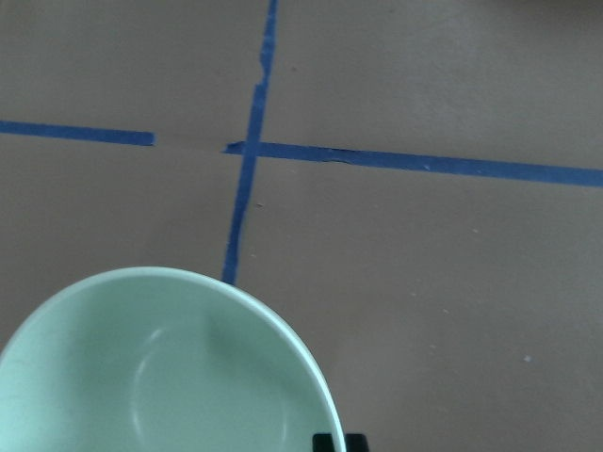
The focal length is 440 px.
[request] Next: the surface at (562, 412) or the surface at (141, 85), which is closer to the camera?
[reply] surface at (562, 412)
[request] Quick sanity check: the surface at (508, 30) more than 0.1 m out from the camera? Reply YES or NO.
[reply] YES.
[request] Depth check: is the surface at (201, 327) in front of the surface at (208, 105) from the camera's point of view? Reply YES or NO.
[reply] YES.
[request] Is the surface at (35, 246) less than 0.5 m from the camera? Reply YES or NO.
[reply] YES.
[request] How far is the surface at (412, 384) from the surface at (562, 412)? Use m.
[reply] 0.078
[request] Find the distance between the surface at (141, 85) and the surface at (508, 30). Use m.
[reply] 0.249
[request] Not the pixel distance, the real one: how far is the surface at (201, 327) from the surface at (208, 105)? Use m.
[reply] 0.166
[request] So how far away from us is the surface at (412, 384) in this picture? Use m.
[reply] 0.246
